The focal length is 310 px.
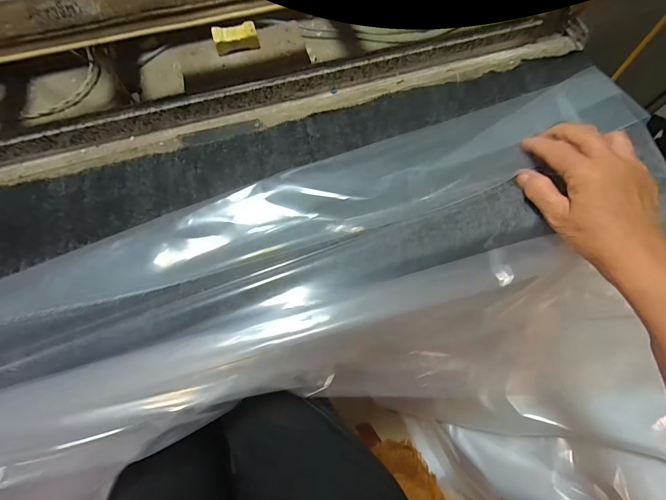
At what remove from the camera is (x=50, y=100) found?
1.231 ft

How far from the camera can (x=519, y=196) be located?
12.88 inches

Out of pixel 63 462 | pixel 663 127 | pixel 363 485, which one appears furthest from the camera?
pixel 663 127

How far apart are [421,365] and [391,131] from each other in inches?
12.86

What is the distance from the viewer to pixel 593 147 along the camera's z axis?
0.288 metres

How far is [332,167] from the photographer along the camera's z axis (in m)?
0.333

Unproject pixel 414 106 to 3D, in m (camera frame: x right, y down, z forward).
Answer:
(0.094, -0.165, 0.362)

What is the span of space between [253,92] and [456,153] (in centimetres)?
23.3

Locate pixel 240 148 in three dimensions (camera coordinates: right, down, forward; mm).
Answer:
(-102, -112, 346)

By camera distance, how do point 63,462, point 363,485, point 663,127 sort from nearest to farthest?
point 63,462 → point 363,485 → point 663,127

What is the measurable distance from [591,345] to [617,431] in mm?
145

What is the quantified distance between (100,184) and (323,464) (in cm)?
41.8

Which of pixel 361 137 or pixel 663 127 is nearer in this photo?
pixel 361 137

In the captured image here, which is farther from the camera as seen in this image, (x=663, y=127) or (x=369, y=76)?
(x=663, y=127)

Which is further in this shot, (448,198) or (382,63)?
(382,63)

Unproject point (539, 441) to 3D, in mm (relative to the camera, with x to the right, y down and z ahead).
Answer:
(396, 369, 603)

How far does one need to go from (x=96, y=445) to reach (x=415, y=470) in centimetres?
42.8

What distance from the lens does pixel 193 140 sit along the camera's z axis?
13.88 inches

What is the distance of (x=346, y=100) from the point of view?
0.373 m

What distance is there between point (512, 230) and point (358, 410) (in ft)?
2.483

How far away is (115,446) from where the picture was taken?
322 mm

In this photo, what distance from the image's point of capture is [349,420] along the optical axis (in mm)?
889

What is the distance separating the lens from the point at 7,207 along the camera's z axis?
0.321 metres
